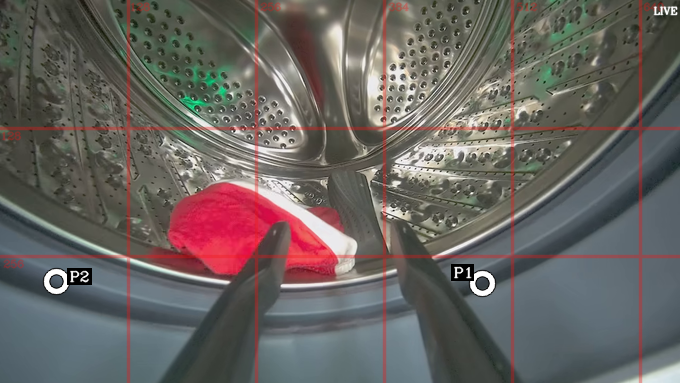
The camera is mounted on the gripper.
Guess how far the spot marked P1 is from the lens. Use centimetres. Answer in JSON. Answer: {"answer_cm": 13.7}
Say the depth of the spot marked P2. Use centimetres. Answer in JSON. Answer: {"answer_cm": 13.0}
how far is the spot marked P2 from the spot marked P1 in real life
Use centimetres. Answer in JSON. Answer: {"answer_cm": 22.8}
